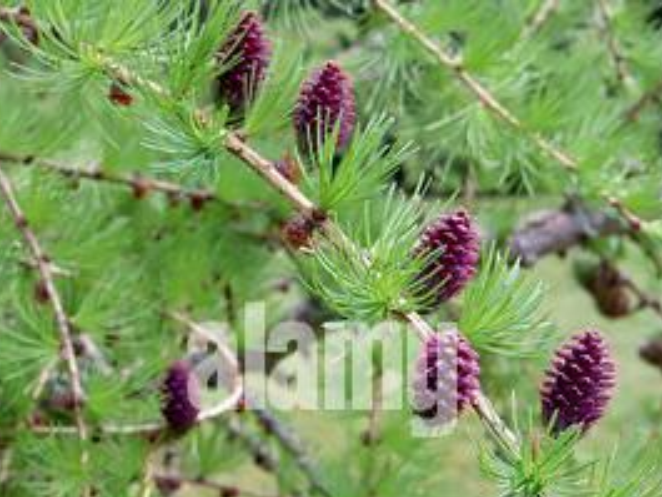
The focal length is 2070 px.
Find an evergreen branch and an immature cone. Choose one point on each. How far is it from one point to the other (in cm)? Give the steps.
Evergreen branch: at (488, 420), depth ≈ 45.7 cm
Immature cone: at (243, 63), depth ≈ 51.2 cm
Gap across the image ≈ 10.4 cm
Depth gap = 51.2 - 45.7 = 5.5 cm
Distance = √(gap across the image² + depth gap²) = √(10.4² + 5.5²) = 11.8 cm
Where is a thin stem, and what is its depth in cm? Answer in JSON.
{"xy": [53, 303], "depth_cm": 61.0}
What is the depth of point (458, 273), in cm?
48.3
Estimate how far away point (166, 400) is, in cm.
62.4
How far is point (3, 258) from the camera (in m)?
0.640
